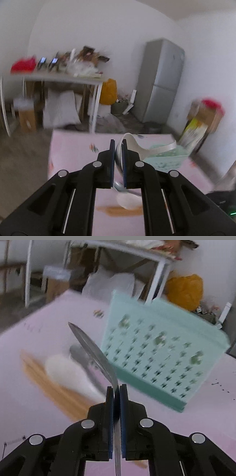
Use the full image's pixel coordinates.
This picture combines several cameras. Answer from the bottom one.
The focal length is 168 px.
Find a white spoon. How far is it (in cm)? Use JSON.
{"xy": [70, 375], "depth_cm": 28.8}
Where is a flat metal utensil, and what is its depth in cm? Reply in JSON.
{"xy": [95, 353], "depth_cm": 12.4}
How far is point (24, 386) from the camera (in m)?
0.240
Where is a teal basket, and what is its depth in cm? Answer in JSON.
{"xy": [160, 356], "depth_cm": 24.3}
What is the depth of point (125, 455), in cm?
6.6
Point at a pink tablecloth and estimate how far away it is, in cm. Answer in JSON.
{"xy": [7, 383], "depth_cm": 23.3}
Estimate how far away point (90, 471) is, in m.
0.164
